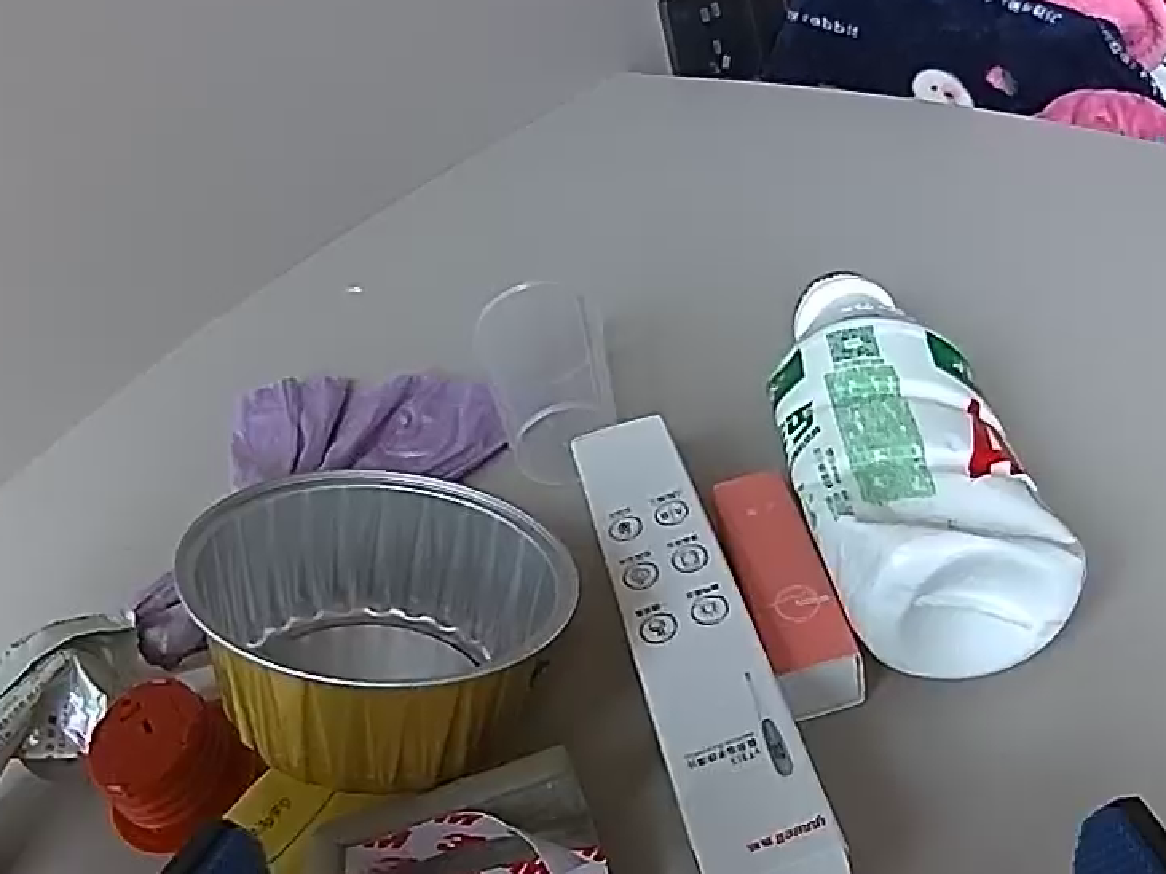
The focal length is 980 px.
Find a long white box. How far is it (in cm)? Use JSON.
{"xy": [709, 685], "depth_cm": 19.8}
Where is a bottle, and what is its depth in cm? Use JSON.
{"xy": [908, 477], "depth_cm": 21.3}
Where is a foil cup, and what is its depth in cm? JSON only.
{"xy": [382, 621], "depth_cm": 23.2}
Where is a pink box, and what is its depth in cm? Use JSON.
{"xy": [788, 589], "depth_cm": 22.3}
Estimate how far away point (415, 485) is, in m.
0.226
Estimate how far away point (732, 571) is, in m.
0.234
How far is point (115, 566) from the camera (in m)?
0.312
